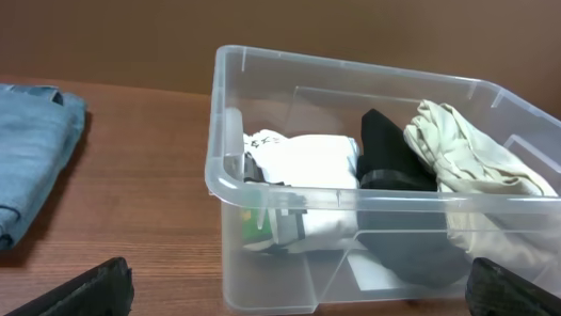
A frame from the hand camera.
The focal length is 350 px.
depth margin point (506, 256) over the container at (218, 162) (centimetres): 6.2
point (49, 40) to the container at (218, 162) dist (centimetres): 48.0
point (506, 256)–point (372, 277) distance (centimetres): 10.9
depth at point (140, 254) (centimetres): 30.7
